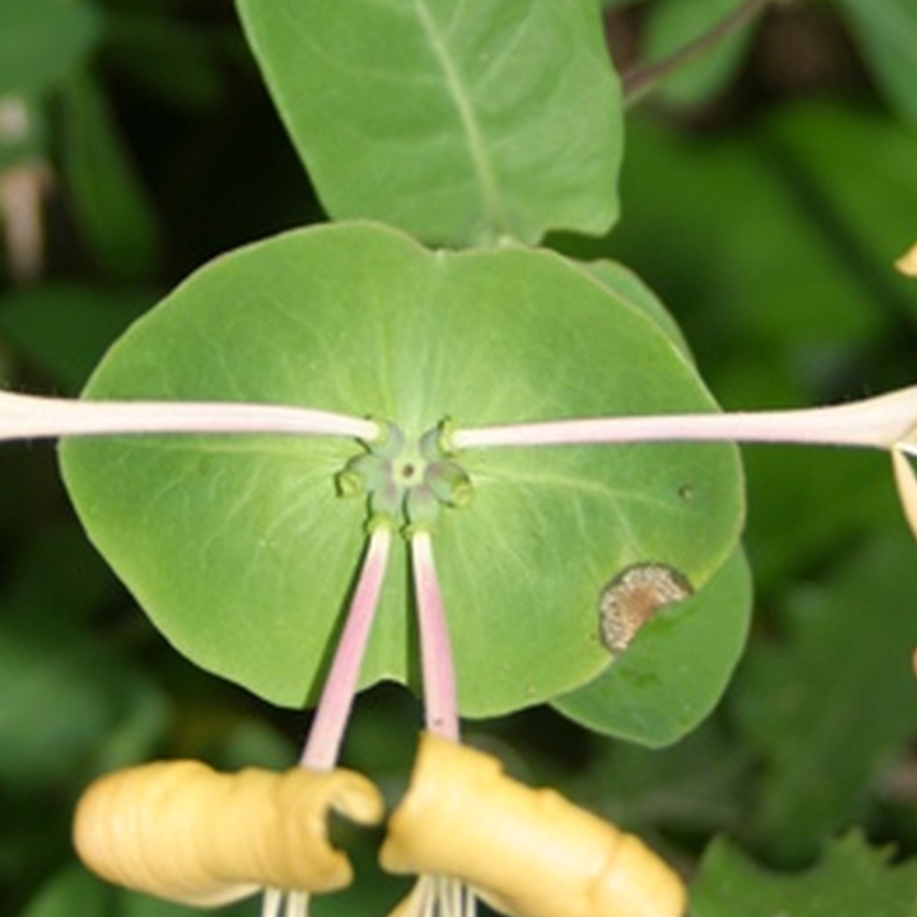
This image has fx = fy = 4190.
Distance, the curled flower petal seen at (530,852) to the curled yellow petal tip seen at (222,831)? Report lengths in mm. 18
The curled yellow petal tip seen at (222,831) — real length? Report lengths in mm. 18
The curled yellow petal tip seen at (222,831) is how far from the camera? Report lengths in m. 0.239
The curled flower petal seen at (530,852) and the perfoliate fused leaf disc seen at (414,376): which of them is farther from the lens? perfoliate fused leaf disc
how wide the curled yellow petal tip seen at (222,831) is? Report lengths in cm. 0.8
